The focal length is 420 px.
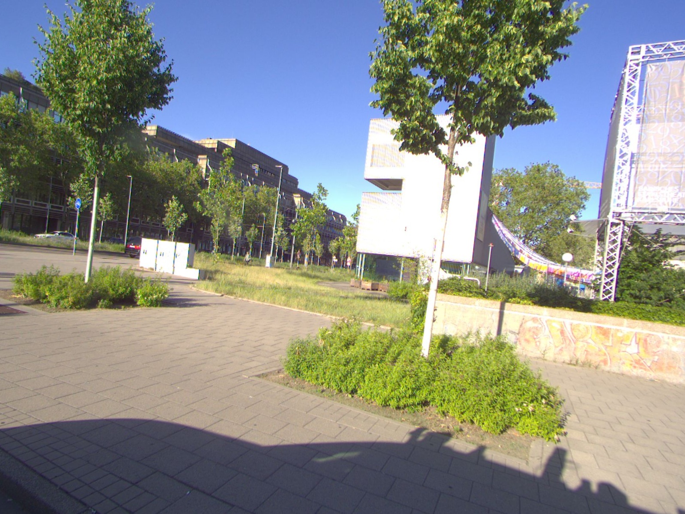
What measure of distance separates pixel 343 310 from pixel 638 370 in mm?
6128

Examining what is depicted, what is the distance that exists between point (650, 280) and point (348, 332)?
11820 millimetres

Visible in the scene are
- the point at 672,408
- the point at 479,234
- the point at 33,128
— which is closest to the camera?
the point at 672,408

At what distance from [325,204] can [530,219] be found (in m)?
48.2

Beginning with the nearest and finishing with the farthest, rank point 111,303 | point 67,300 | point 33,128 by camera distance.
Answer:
point 67,300
point 111,303
point 33,128

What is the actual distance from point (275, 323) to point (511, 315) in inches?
182

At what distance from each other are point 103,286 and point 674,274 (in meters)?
16.2

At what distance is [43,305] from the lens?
7320 millimetres

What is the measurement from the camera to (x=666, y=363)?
7.36 metres

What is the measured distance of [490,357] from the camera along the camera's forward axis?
5122mm

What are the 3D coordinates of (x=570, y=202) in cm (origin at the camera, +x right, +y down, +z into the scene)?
(3584, -822, 6950)

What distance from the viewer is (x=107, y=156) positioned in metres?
8.67

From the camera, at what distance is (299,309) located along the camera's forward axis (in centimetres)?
1074

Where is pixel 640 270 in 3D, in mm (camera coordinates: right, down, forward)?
(9744, 426, 14489)

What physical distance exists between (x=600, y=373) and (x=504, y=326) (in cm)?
170

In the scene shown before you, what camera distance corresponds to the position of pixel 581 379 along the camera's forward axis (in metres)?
6.73

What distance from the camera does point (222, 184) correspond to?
2576cm

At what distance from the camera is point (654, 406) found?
5.71 metres

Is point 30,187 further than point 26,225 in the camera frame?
No

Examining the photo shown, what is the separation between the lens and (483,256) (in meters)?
36.3

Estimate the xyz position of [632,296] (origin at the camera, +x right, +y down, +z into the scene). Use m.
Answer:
(9.63, 1.28, 14.65)

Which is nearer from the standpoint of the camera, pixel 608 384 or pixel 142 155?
pixel 608 384

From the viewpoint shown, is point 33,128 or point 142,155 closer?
point 142,155
